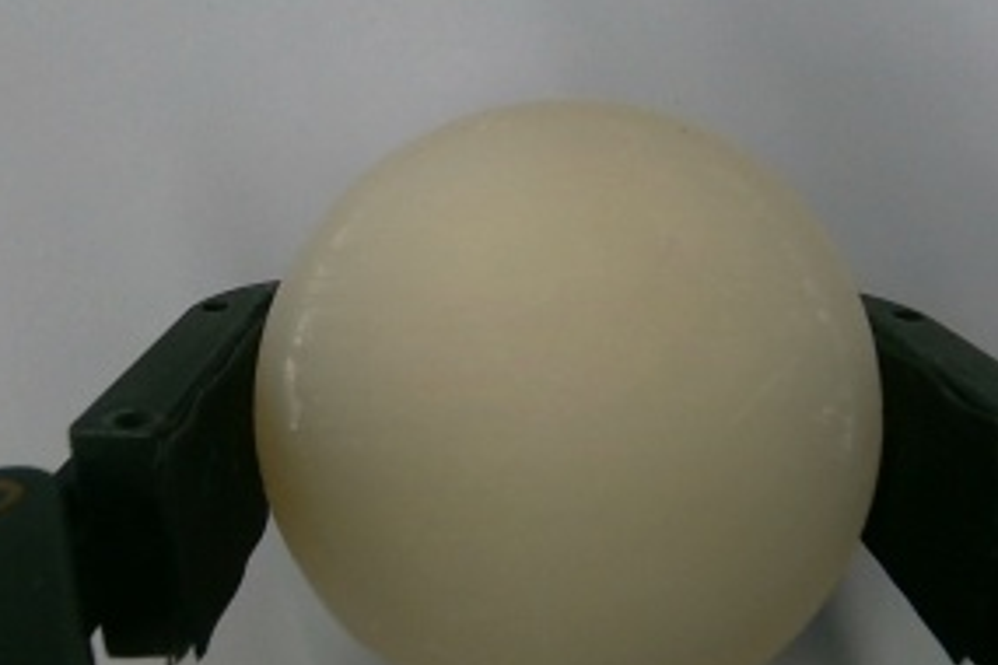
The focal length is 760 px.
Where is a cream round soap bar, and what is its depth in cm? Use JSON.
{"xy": [569, 383], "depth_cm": 7.4}
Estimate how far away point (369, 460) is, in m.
0.075
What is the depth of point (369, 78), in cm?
11.4
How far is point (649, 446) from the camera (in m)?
0.073
